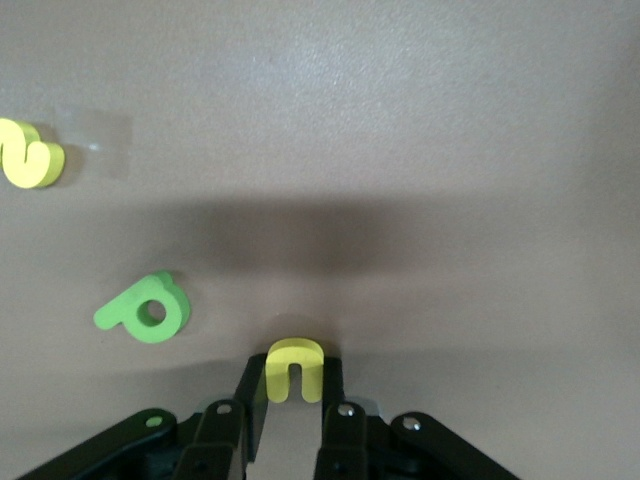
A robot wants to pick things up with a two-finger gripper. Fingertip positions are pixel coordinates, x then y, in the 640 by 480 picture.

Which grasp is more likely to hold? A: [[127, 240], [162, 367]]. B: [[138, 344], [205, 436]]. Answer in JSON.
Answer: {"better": "A", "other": "misses"}

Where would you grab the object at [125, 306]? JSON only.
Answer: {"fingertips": [[110, 265], [186, 357]]}

